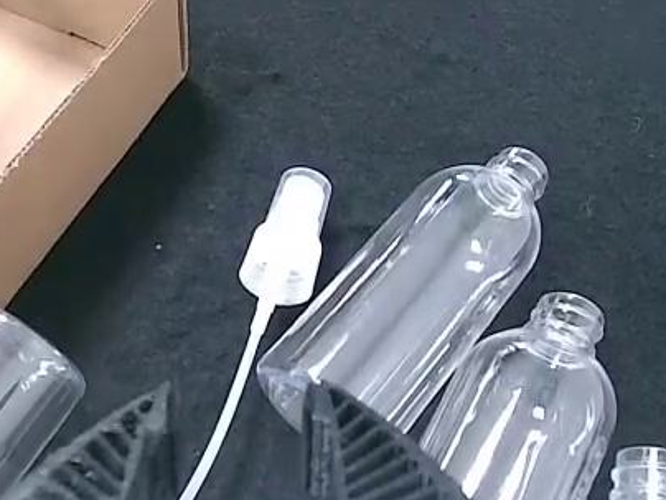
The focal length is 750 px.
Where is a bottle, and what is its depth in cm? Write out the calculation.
Position in the image: (393, 325)
Endpoints: (364, 245), (472, 342)
Size in the image = √((472 - 364)² + (342 - 245)²) = 145 px
True size ≈ 3.9 cm
Depth = focal length · true size / size in the image = 750 · 3.9 / 145 = 20.2 cm
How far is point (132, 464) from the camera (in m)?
0.110
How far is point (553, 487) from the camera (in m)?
0.177
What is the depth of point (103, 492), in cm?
10.3
